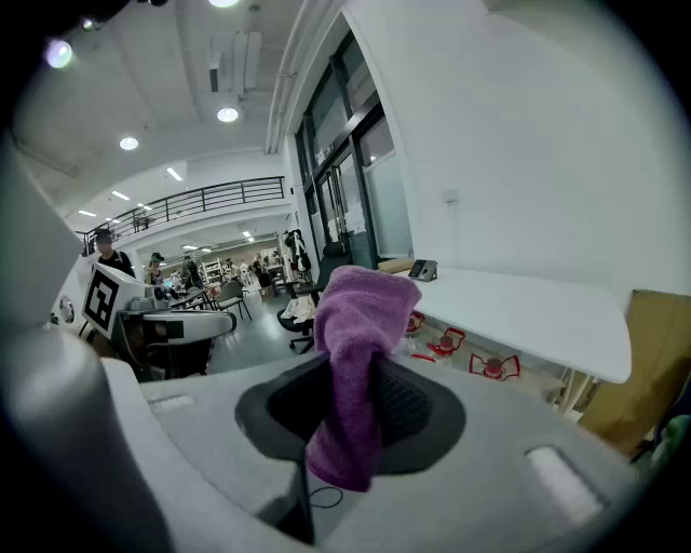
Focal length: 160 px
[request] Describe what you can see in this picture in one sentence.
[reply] My black gripper is holding a purple cloth in a bright, white-walled room with a white table on the right, and chairs and people in the background on the left.
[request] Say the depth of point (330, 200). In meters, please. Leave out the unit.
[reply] 2.93
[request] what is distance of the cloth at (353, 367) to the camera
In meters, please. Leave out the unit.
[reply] 0.09
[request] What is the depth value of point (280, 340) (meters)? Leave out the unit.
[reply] 1.94
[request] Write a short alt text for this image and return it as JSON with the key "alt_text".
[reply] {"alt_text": "Wrist view of a robot gripper holding a purple cloth in a large indoor workspace"}
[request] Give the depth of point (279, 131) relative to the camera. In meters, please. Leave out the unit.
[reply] 3.62
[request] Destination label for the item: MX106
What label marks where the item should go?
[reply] The item should go to the place labelled MX106.
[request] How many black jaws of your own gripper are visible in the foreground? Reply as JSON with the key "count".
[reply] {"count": 2}
